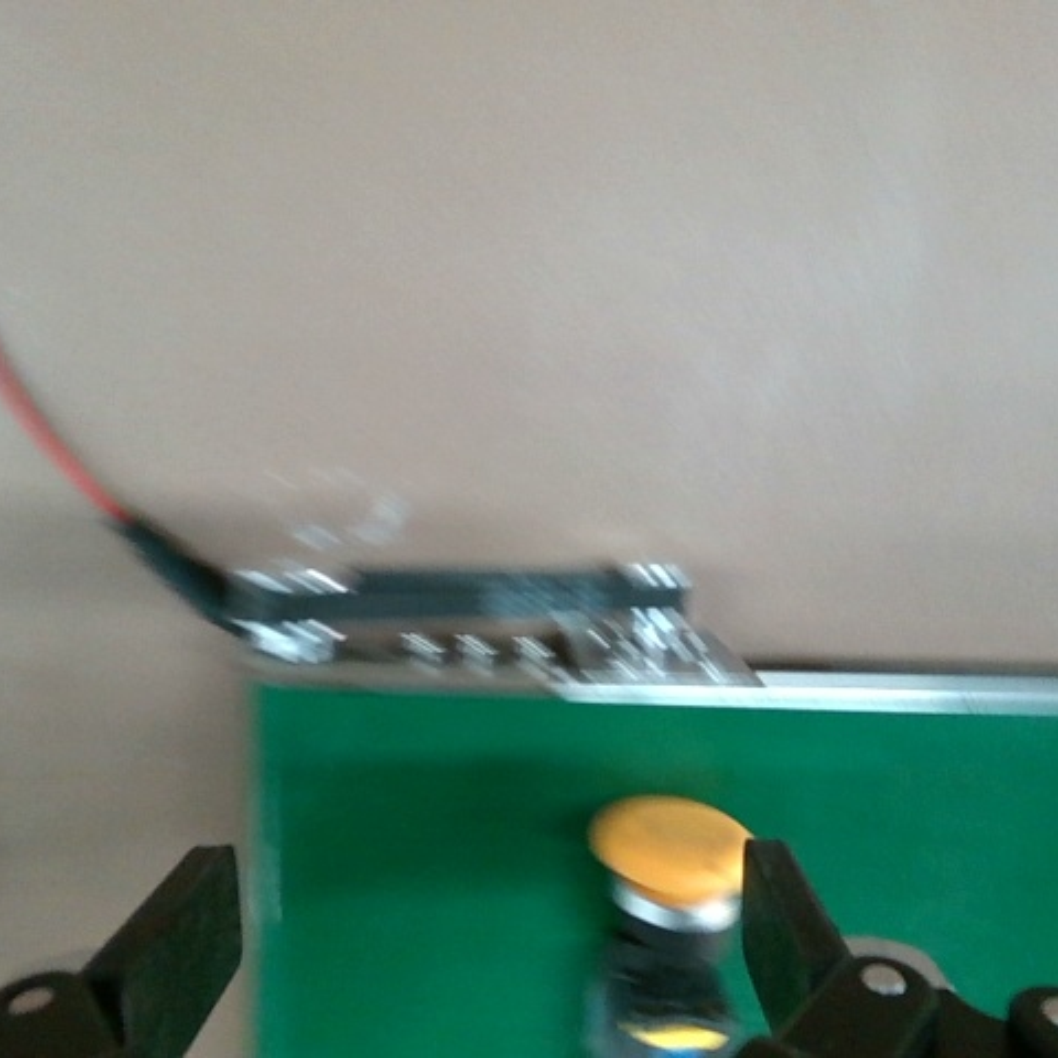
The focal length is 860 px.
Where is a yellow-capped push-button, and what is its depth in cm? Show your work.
Position in the image: (666, 884)
Opposite edges: (657, 903), (676, 796)
Size in pixels = sqrt((676 - 657)**2 + (903 - 796)**2) = 109 px
Real size ~ 2.7 cm
Depth = focal length * real size / size in pixels = 860 * 2.7 / 109 = 21.3 cm
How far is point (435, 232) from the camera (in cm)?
26.8
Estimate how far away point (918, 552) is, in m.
0.297
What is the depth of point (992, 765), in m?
0.231
